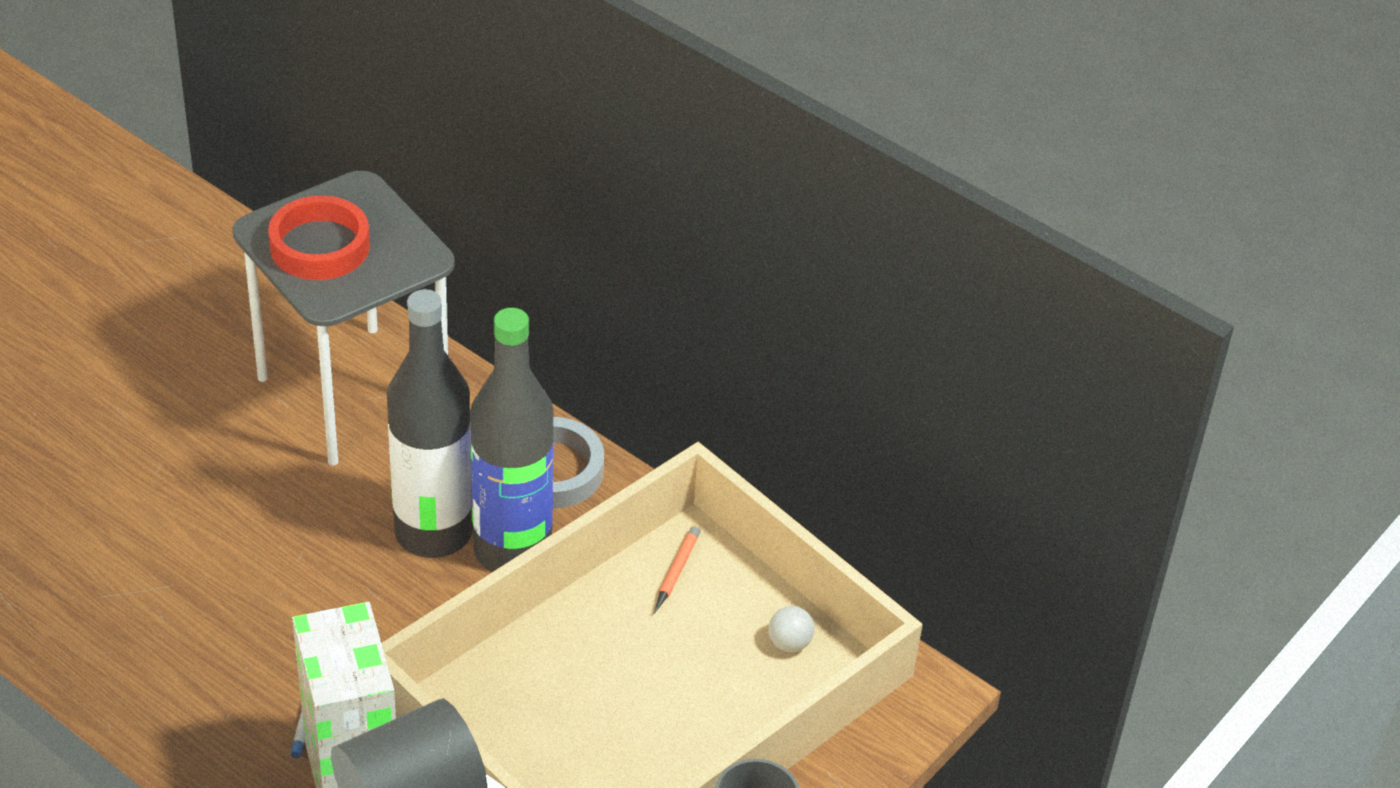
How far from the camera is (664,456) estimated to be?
2986mm

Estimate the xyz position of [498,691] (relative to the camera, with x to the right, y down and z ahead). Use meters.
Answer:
(-0.184, 0.272, 2.279)

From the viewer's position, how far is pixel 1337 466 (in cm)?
358.7

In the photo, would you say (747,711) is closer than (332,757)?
No

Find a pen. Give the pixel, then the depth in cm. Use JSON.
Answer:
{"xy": [677, 566], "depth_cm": 238.2}

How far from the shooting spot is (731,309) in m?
2.745

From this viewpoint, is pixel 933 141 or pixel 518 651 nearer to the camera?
pixel 518 651

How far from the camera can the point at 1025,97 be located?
4.159 metres

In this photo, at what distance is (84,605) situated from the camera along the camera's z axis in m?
2.330

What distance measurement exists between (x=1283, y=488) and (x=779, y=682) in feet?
4.811

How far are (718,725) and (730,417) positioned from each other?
0.652 metres

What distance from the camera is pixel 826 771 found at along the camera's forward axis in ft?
7.340

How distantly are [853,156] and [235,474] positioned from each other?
2.254 feet

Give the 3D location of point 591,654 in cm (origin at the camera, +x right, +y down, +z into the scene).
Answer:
(-10.1, 24.2, 231.5)

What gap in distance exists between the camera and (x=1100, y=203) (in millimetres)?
3975

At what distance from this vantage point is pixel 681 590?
93.51 inches

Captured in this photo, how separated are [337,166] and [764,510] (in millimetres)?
995
